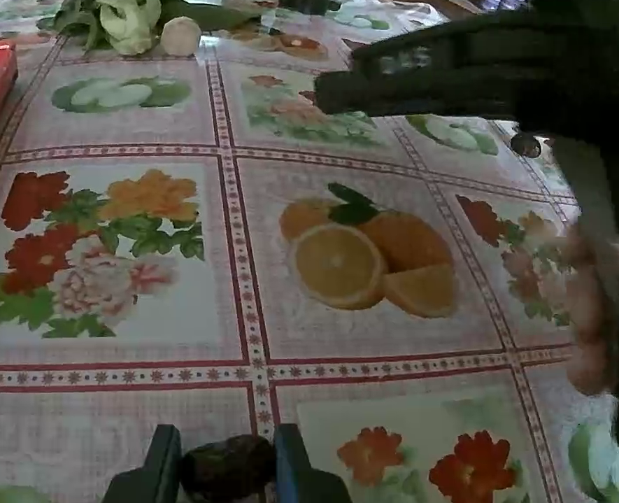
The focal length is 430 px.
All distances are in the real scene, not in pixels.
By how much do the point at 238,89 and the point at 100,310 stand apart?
0.184m

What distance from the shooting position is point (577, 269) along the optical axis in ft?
0.420

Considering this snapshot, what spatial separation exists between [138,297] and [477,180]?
23.2 cm

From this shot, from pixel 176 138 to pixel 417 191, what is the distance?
13.7cm

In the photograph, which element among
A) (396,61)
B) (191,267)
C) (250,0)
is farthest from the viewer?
(250,0)

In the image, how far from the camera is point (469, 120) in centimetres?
34.7

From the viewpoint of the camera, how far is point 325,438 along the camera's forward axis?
13.2 centimetres

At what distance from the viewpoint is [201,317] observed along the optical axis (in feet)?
0.487

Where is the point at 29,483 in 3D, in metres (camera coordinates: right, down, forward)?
(-0.080, 0.066, 0.092)

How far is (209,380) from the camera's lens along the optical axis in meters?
0.133

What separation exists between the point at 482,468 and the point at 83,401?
14.6 centimetres

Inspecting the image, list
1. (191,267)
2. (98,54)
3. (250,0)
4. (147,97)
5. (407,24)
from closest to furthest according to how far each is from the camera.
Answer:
(191,267), (147,97), (98,54), (250,0), (407,24)

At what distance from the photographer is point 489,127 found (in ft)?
1.149

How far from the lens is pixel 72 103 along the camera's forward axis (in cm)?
22.0

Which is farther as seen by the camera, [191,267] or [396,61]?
[191,267]

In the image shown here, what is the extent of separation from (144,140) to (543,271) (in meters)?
0.238

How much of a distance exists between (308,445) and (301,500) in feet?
0.183

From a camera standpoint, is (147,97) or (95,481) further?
(147,97)

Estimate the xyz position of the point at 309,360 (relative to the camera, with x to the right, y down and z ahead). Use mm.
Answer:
(0, 39, 150)

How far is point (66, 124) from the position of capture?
20.4 cm

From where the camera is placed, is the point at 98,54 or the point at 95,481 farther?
the point at 98,54

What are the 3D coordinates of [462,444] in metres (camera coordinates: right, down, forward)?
(0.062, 0.070, 0.145)

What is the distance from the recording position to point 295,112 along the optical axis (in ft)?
0.871
